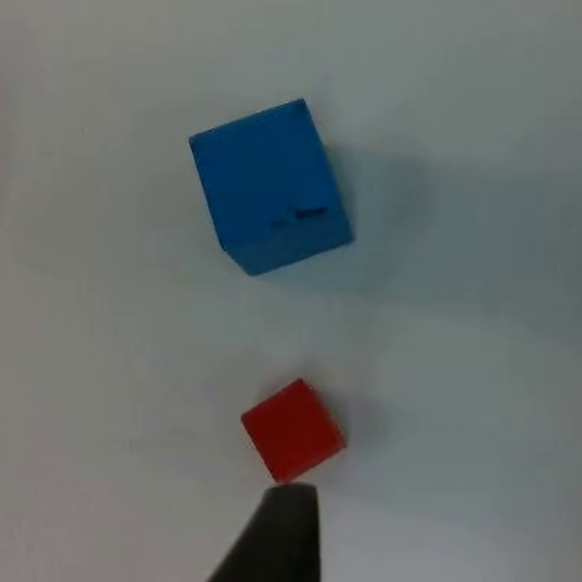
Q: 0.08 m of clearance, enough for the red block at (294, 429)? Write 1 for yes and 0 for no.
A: 1
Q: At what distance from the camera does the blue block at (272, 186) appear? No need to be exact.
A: 0.35 m.
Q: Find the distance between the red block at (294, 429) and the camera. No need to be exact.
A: 0.35 m.
